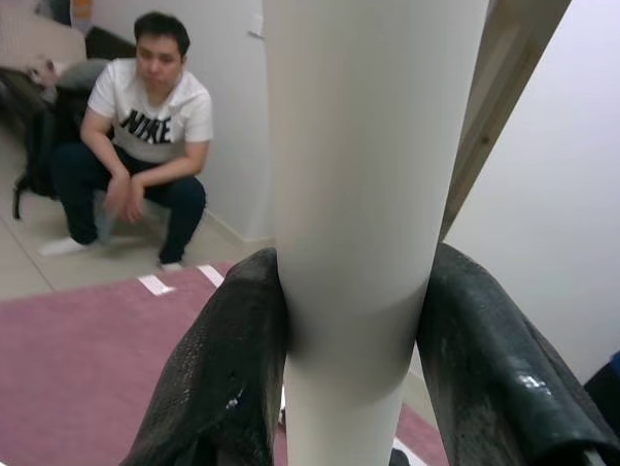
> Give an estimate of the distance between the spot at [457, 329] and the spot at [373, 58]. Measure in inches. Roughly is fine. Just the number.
2
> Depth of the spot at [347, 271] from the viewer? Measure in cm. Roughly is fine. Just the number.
7
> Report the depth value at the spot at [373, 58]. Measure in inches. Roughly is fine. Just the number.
2
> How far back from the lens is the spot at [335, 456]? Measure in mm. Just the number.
105
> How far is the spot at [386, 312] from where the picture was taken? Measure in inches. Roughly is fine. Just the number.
3
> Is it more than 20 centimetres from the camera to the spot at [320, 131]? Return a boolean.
false
